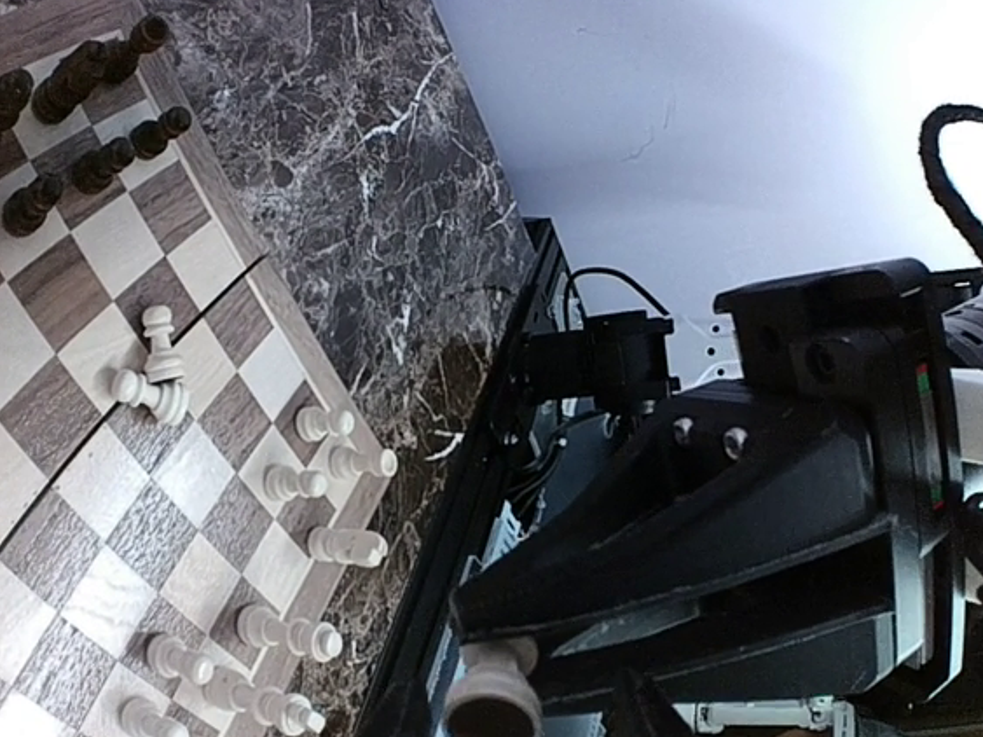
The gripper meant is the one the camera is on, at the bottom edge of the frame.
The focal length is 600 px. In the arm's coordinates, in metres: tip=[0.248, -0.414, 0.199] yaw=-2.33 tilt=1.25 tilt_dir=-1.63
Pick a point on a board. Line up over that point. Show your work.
Board: at (117, 530)
Spot straight below the gripper: (522, 706)
Gap right in the image ≈ 0.012 m, after correcting for the viewing angle (in raw pixels, the point is left of the landing spot)
Gap up in the image ≈ 0.027 m
Image right, in the arm's axes = (cos(yaw), sin(yaw)) = (cos(-2.33), sin(-2.33)) = (-0.688, -0.725)
Image up, in the arm's axes = (-sin(yaw), cos(yaw)) = (0.725, -0.688)
Move = gap right × image right + gap up × image up = 0.012 × (-0.688, -0.725) + 0.027 × (0.725, -0.688) = (0.011, -0.027) m
New position = tip + move = (0.248, -0.414) + (0.011, -0.027) = (0.259, -0.441) m
Distance to move = √(0.011² + (-0.027)²) = 0.029 m
Lined up before moving (within 0.02 m)? 0.029 ≥ 0.02, so no
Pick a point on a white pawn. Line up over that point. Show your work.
White pawn: at (355, 547)
Spot straight below the gripper: (522, 706)
Gap right in the image ≈ 0.117 m, after correcting for the viewing angle (in raw pixels, the point is left of the landing spot)
Gap up in the image ≈ 0.024 m
Image right, in the arm's axes = (cos(yaw), sin(yaw)) = (cos(-2.33), sin(-2.33)) = (-0.688, -0.725)
Image up, in the arm's axes = (-sin(yaw), cos(yaw)) = (0.725, -0.688)
Move = gap right × image right + gap up × image up = 0.117 × (-0.688, -0.725) + 0.024 × (0.725, -0.688) = (-0.063, -0.101) m
New position = tip + move = (0.248, -0.414) + (-0.063, -0.101) = (0.185, -0.515) m
Distance to move = √((-0.063)² + (-0.101)²) = 0.119 m
Lined up before moving (within 0.02 m)? 0.119 ≥ 0.02, so no
